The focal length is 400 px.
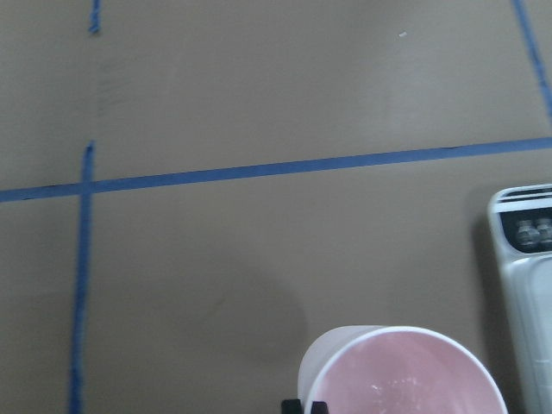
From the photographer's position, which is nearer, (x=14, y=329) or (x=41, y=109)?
(x=14, y=329)

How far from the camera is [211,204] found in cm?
32.4

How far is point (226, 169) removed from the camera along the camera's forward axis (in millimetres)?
332

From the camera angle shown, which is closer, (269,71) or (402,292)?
(402,292)

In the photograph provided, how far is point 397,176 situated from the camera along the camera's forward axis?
0.331 meters

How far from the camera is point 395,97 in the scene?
1.149 feet

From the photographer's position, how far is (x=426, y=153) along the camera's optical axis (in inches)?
13.24

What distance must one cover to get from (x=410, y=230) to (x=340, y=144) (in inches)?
3.59

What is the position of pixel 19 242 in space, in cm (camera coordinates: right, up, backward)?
(-20.2, -2.6, -31.4)

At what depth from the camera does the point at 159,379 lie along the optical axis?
28.9 centimetres

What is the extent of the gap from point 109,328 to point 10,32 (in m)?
0.285

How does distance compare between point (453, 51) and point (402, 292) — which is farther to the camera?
point (453, 51)

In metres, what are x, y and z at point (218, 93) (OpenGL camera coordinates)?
(-0.050, 0.101, -0.350)

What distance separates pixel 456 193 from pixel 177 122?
24.0 cm

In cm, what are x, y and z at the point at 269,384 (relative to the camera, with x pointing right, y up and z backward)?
(-0.5, -12.6, -29.0)

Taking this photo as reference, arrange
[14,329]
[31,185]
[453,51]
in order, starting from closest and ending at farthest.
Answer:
[14,329]
[31,185]
[453,51]

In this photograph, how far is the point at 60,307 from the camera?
0.302 metres

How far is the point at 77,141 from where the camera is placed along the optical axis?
0.337 metres

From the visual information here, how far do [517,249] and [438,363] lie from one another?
0.137m

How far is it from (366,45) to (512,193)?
0.179 m

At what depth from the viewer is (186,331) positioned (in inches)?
11.75

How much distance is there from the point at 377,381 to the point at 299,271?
106mm

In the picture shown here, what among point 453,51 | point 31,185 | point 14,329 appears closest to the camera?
point 14,329
